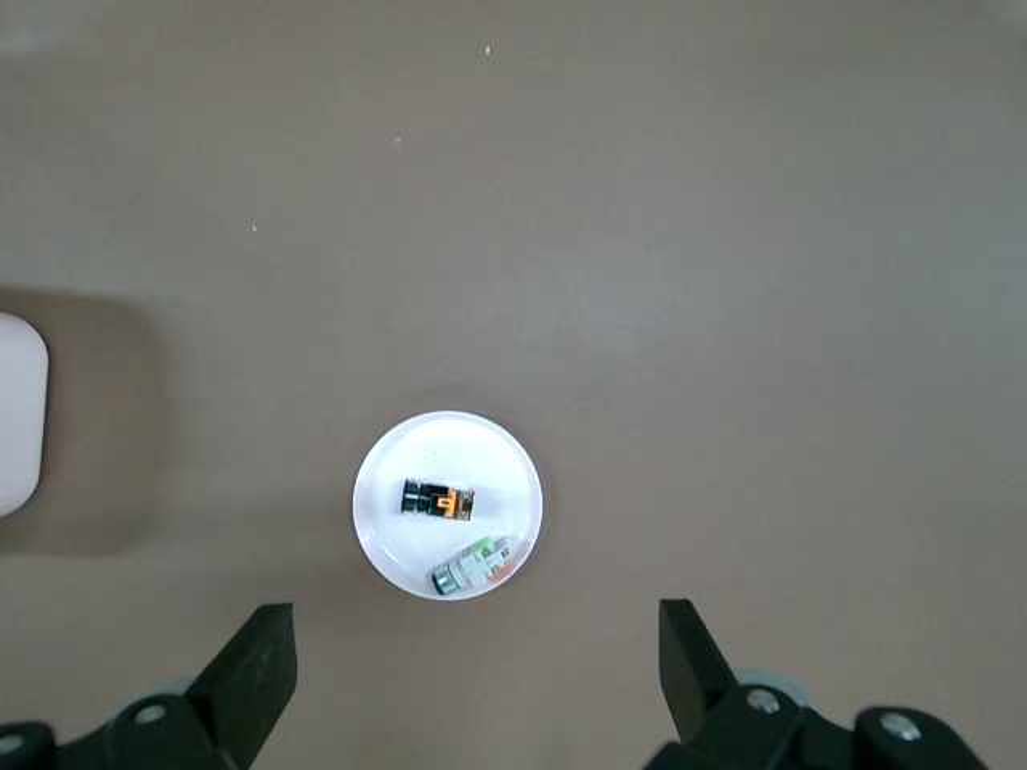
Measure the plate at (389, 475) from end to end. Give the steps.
Actual span ≈ 18.6 cm
Endpoints: (352, 506), (543, 506)
Span in pixels = 543 - 352 = 191 px
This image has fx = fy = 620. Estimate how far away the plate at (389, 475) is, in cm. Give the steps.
Depth = focal length × actual span / span in pixels = 620 × 18.6 / 191 = 60.4 cm
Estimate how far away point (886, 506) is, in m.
0.629
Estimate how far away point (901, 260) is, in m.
0.628
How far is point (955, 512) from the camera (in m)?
0.630
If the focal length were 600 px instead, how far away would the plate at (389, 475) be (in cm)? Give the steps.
Depth = focal length × actual span / span in pixels = 600 × 18.6 / 191 = 58.4 cm
